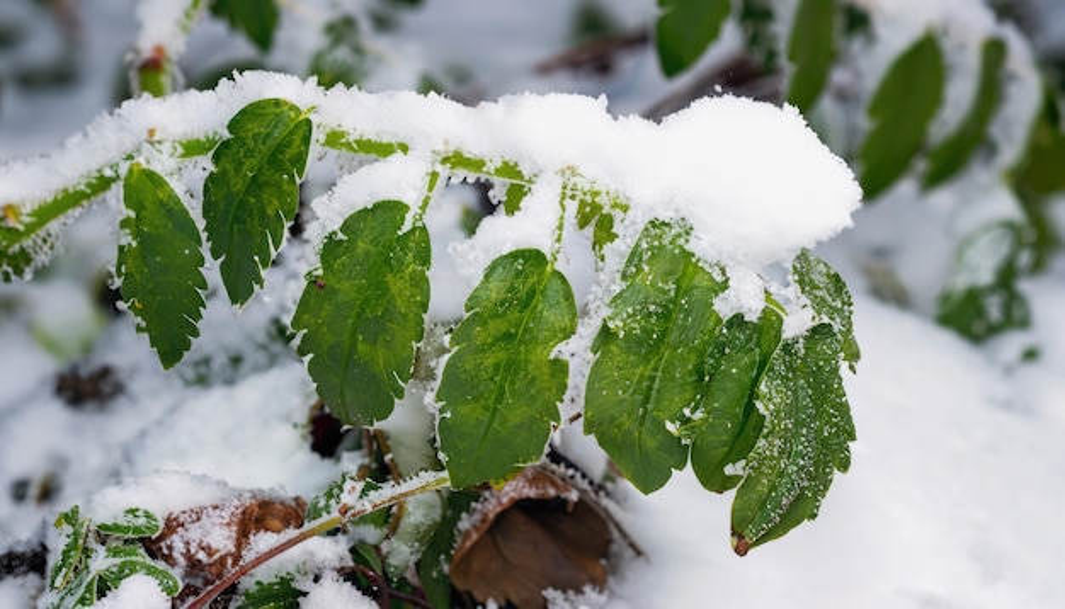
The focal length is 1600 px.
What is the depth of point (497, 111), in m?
0.338
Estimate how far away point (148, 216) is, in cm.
33.3
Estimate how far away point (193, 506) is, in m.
0.345
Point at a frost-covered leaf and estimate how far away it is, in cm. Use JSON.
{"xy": [650, 358], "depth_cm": 31.3}
